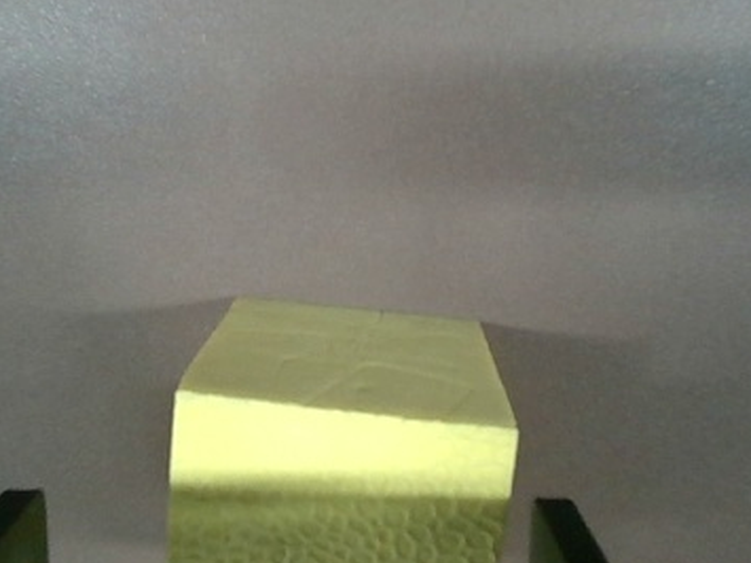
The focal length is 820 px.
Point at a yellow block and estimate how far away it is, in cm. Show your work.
Position in the image: (345, 447)
Endpoints: (171, 488), (501, 527)
Size in pixels = √((501 − 171)² + (527 − 488)²) = 332 px
Real size ≈ 5.8 cm
Distance from the camera = focal length × real size / size in pixels = 820 × 5.8 / 332 = 14.3 cm
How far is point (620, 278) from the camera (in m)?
0.198
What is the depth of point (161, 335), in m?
0.206
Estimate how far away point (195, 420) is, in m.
0.141
